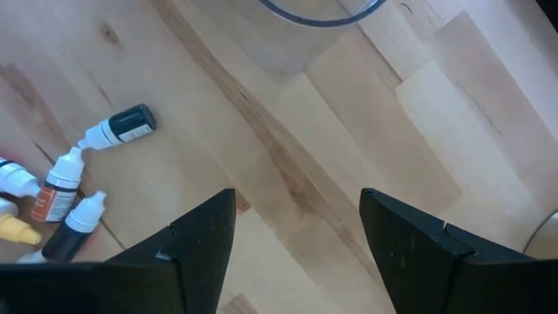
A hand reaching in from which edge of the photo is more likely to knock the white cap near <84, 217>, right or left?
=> left
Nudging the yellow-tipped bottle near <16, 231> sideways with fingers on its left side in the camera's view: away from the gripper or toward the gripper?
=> toward the gripper
